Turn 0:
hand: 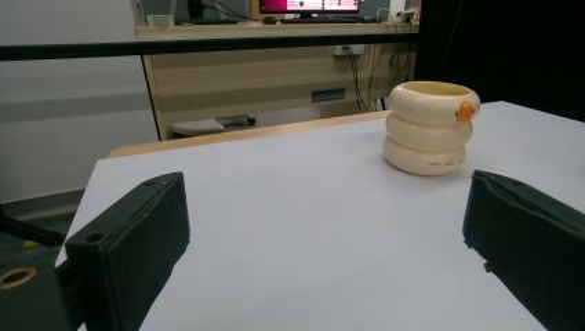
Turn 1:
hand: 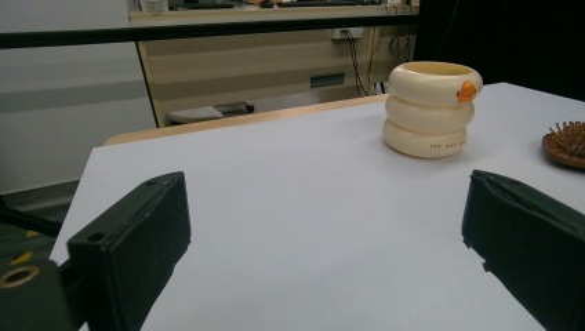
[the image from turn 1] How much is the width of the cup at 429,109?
Approx. 10.1 cm.

